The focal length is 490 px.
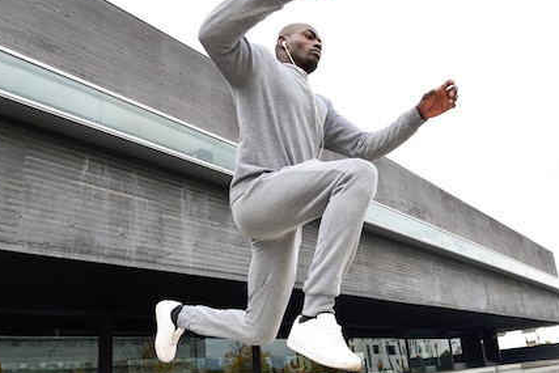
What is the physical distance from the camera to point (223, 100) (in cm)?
1165

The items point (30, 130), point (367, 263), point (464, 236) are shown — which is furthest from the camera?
point (464, 236)

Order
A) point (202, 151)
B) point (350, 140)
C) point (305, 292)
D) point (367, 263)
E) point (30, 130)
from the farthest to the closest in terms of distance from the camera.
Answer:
point (367, 263)
point (202, 151)
point (30, 130)
point (350, 140)
point (305, 292)

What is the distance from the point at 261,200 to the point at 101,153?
23.1 ft

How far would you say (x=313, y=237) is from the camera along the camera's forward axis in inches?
496

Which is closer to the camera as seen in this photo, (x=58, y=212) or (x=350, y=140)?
(x=350, y=140)

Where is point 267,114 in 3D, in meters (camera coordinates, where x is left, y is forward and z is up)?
(0.05, 2.17, 0.31)

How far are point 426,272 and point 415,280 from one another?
1.02 m

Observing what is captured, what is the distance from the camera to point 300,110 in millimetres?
2285

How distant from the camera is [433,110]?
2388mm

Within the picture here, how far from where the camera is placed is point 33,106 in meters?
6.96

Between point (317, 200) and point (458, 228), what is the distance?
884 inches

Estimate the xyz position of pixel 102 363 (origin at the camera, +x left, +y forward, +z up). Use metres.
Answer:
(4.60, 12.43, -4.60)

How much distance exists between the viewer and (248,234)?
6.79 feet

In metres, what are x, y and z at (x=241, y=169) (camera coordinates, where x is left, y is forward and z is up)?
(0.17, 2.11, 0.07)

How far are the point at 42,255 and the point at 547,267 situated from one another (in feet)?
112

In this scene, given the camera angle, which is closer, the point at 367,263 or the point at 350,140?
the point at 350,140

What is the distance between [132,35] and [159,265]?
4.61 m

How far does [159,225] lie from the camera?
29.3ft

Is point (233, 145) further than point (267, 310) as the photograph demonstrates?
Yes

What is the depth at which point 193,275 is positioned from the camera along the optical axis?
9508mm

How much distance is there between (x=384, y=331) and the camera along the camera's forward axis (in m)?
25.8

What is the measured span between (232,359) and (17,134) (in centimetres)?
1038
